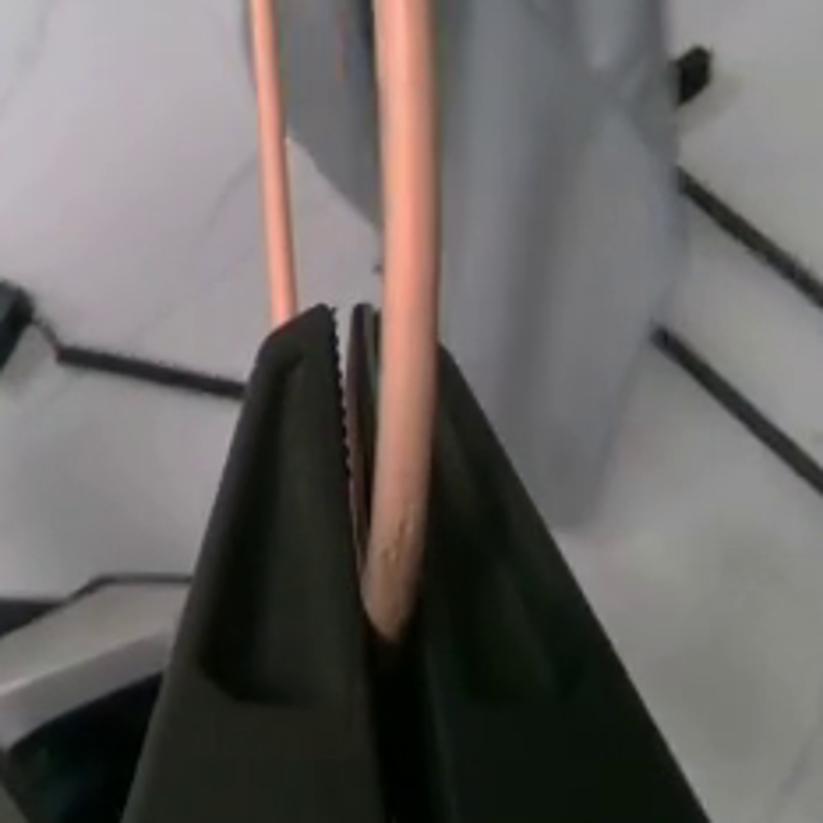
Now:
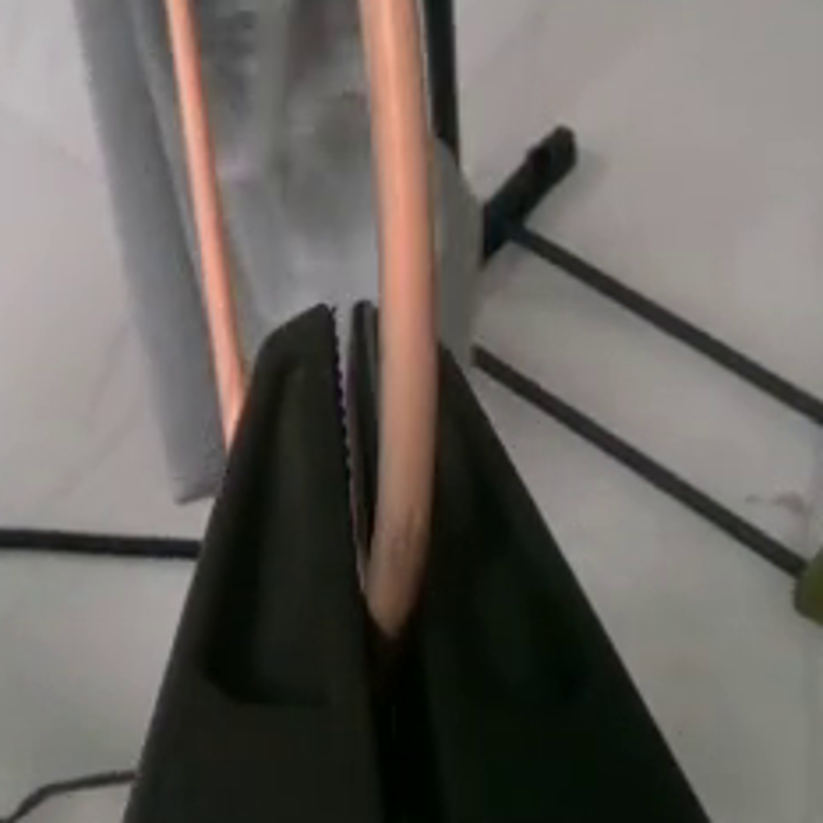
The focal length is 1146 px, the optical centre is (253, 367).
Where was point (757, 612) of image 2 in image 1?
[807, 548]
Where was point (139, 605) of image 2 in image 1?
[208, 437]
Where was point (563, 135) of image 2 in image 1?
[699, 56]
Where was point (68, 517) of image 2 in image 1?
[156, 349]
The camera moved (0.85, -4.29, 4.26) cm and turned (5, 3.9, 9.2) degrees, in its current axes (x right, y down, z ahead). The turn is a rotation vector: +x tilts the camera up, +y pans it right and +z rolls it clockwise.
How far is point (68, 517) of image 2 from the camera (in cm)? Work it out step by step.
In image 1: (156, 349)
Lens distortion: small
Without the rotation = (156, 349) rotated by (-5, -3.9, -9.2) degrees = (83, 471)
Shift in y = 471 - 517 = -46 px
Pixels from centre = 471 - 367 = 104 px
Depth = (focal length * move down - pixels from centre * move ahead) / shift = (1146 * (-4.29) - 104 * 4.26) / (-46) = (-4916.34 - 443.04) / (-46) = -5359.38 / (-46) = 116.5 cm
